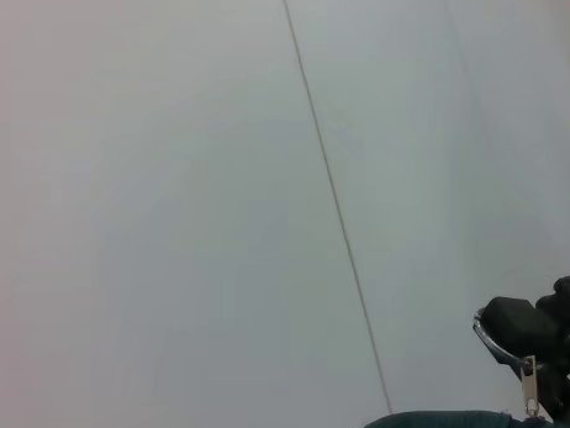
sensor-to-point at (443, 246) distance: 84.9 centimetres
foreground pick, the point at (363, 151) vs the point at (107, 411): The point at (107, 411)
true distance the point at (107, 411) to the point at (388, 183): 42.7 centimetres
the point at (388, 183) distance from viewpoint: 82.7 centimetres
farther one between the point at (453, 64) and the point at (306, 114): The point at (453, 64)
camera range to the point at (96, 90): 61.1 centimetres
